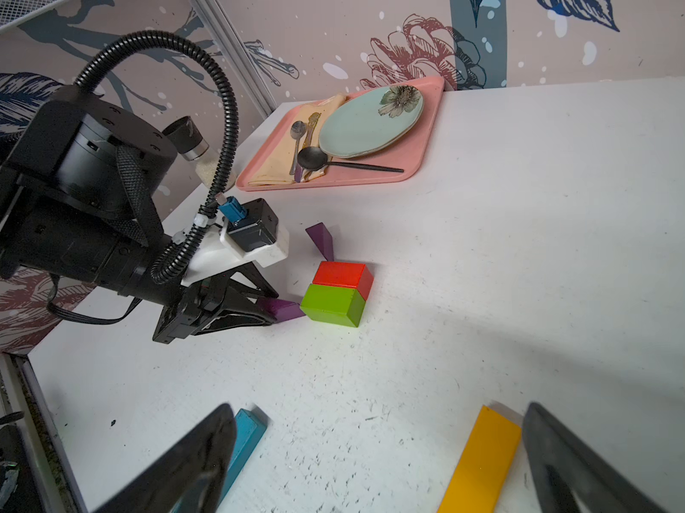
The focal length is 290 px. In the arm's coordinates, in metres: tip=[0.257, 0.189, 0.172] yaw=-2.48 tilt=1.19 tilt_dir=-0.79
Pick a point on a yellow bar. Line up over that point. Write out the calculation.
Yellow bar: at (474, 488)
Going straight down, the gripper lands at: (445, 474)
Gap right in the picture ≈ 0.019 m
Gap up in the picture ≈ -0.008 m
Picture right, in the arm's axes = (cos(yaw), sin(yaw)) = (cos(-2.48), sin(-2.48)) = (-0.789, -0.614)
Picture up, in the arm's axes = (-sin(yaw), cos(yaw)) = (0.614, -0.789)
Move = gap right * picture right + gap up * picture up = 0.019 * (-0.789, -0.614) + (-0.008) * (0.614, -0.789) = (-0.020, -0.005) m
Goal = tip + move = (0.257, 0.189) + (-0.020, -0.005) = (0.237, 0.184) m
Distance to move = sqrt((-0.020)^2 + (-0.005)^2) = 0.021 m
Lined up before the move (within 0.02 m)? 0.021 >= 0.02, so no
